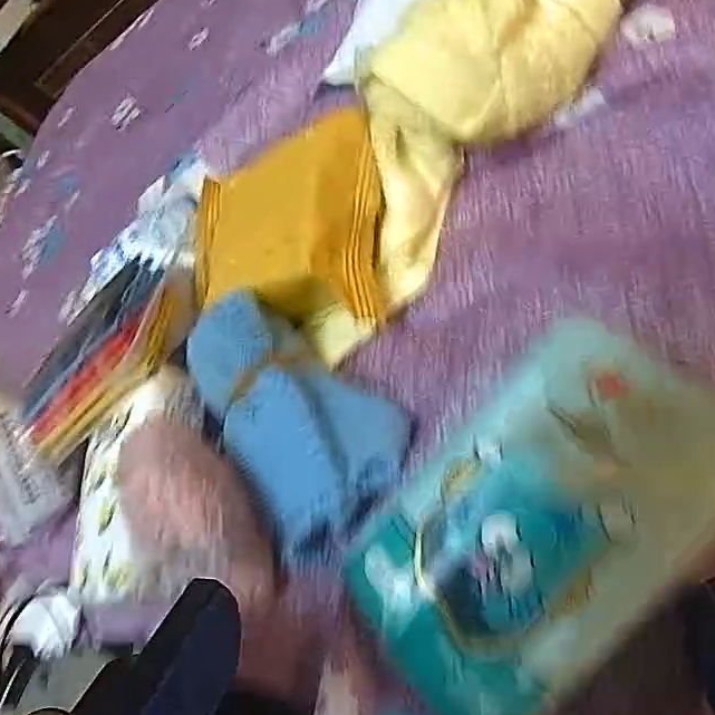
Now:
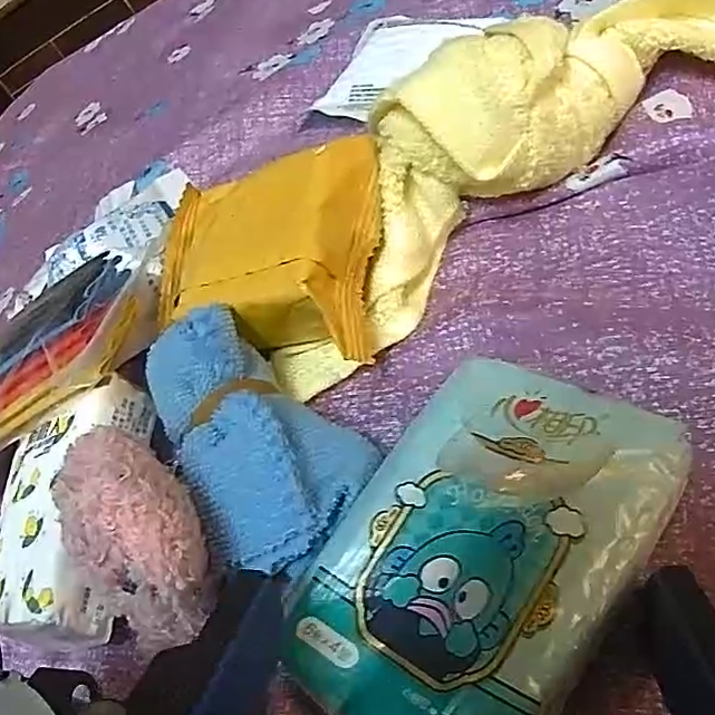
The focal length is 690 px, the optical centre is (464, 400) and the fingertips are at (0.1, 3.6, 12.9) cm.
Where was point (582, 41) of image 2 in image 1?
out of view
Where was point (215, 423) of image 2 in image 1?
[250, 399]
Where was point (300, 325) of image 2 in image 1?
[322, 293]
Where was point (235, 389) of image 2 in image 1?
[265, 366]
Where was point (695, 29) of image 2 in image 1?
out of view
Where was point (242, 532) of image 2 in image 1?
[281, 493]
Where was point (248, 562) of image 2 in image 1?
[287, 520]
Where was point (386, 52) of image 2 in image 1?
[382, 12]
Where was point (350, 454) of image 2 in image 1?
[371, 414]
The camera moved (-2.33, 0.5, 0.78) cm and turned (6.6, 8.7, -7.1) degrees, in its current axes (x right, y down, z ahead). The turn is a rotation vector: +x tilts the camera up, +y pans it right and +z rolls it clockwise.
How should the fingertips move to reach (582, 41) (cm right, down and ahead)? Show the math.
Match in image 1: out of view, so can't triangulate
Depth ≈ 17.9 cm
Right of the camera ≈ 3.4 cm
Down from the camera ≈ -10.4 cm
Offset = (right, down, depth) - fingertips = (3.4, -10.4, 17.9) - (0.1, 3.6, 12.9) = (3.3, -14.0, 5.0) cm
Is that point where the fingertips would close? no
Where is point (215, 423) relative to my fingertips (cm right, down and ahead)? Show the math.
Match in image 1: (250, 399)
Lens distortion: small
With the camera's turn undone = (250, 399) rotated by (-6.6, -8.7, 7.1) degrees = (124, 446)
Disparity in x = 124 - 215 = -91 px
Pixels from centre = 124 - 464 = -340 px
Depth = (focal length * move right - pixels from centre * move ahead) / disparity = (690 * (-2.33) - (-340) * 0.78) / (-91) = (-1607.7 - (-265.2)) / (-91) = -1342.5 / (-91) = 14.8 cm
Right of the camera ≈ -5.5 cm
Down from the camera ≈ 0.5 cm
Offset = (right, down, depth) - fingertips = (-5.5, 0.5, 14.8) - (0.1, 3.6, 12.9) = (-5.6, -3.1, 1.9) cm
Is that point where the fingertips would close? no
